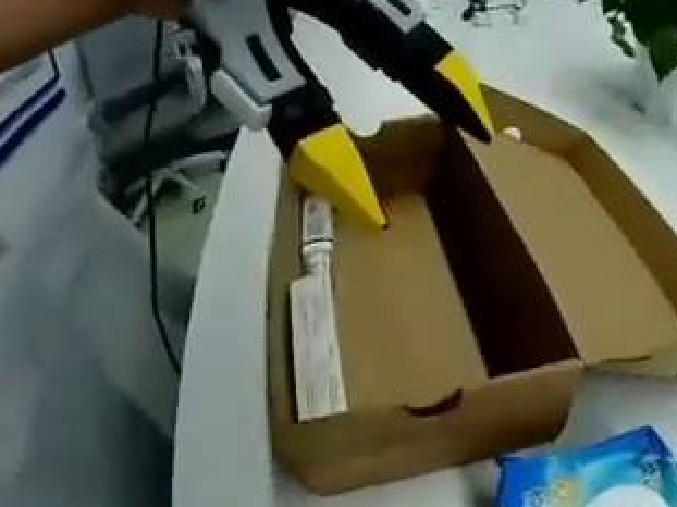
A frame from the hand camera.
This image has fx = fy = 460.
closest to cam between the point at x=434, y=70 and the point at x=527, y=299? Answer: The point at x=434, y=70.
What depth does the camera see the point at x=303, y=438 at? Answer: Approx. 0.205 m.
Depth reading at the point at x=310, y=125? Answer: Approx. 0.180 m.
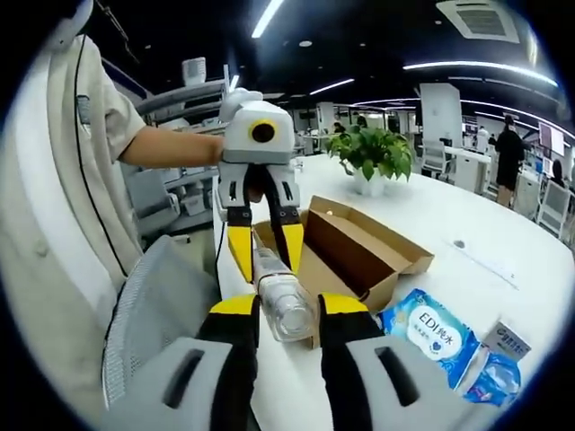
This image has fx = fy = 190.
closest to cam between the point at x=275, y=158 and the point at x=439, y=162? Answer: The point at x=275, y=158.
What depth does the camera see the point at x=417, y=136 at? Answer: Approx. 4.254 m.
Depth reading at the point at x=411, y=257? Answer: Approx. 0.354 m.
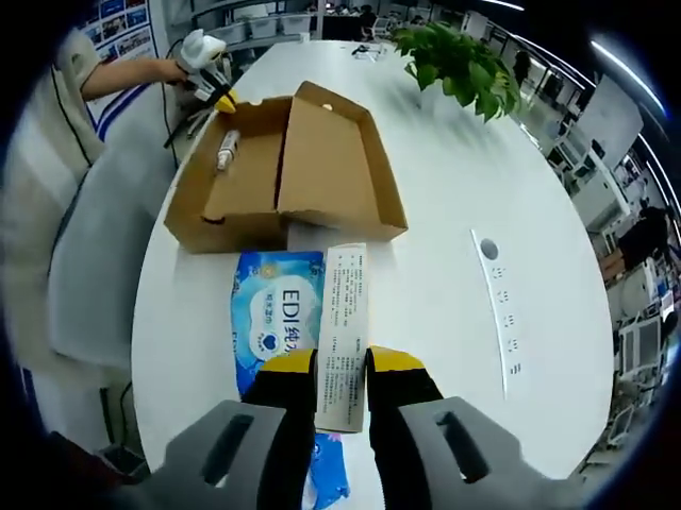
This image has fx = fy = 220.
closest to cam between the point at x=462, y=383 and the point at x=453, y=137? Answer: The point at x=462, y=383.
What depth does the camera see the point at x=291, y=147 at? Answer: Approx. 0.277 m.
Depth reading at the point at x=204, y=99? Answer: Approx. 0.296 m.
